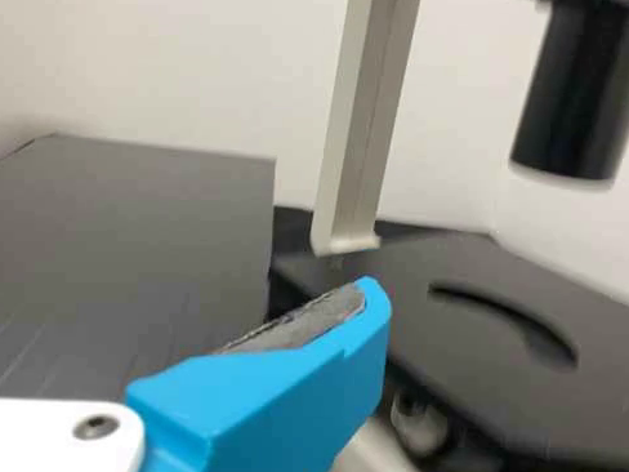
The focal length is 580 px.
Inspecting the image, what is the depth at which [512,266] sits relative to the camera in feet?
1.294

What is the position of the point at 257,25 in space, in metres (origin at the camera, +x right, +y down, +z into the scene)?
(-0.101, -0.370, 1.011)

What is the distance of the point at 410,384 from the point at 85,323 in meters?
0.197

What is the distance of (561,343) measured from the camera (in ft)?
1.012

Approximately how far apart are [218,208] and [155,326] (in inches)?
9.17

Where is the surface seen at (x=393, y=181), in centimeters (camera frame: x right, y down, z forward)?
(15.1, -10.4, 110.4)

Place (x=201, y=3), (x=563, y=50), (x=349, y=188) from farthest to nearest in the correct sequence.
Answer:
(x=201, y=3) > (x=349, y=188) > (x=563, y=50)

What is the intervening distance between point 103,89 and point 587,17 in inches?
37.80

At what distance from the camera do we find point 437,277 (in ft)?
1.181

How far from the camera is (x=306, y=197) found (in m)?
1.142

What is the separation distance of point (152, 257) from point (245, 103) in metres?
0.670

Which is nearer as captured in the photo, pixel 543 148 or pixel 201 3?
pixel 543 148

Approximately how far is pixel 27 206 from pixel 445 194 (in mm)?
788

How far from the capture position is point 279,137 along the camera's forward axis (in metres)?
1.086

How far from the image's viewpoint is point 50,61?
3.368 ft

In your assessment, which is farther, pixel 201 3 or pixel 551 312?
pixel 201 3

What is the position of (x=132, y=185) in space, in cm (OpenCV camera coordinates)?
(-19.0, -5.3, 60.2)

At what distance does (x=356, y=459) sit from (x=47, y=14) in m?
0.969

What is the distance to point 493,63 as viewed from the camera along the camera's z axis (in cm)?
102.3

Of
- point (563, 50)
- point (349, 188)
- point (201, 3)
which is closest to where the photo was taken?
point (563, 50)

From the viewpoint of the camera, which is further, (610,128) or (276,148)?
(276,148)

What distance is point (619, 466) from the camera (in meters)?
0.218

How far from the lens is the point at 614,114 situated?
26.2 cm
